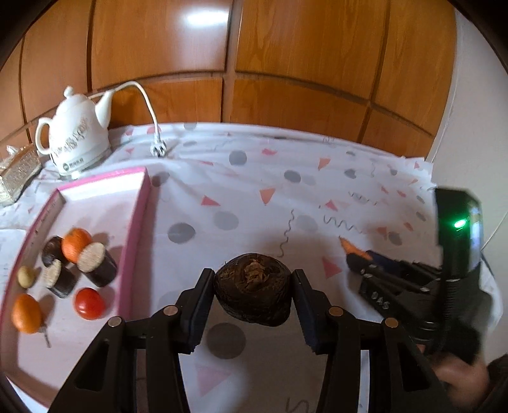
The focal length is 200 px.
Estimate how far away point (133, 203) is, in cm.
22.8
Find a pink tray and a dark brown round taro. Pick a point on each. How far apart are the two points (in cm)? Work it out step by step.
Pink tray: pixel (135, 228), depth ≈ 17.7 cm
Dark brown round taro: pixel (254, 287), depth ≈ 9.9 cm
Gap across the image ≈ 12.6 cm
Depth gap = 17.7 - 9.9 = 7.8 cm
Distance = √(gap across the image² + depth gap²) = √(12.6² + 7.8²) = 14.8 cm
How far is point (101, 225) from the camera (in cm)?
19.3
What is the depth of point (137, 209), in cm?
19.0
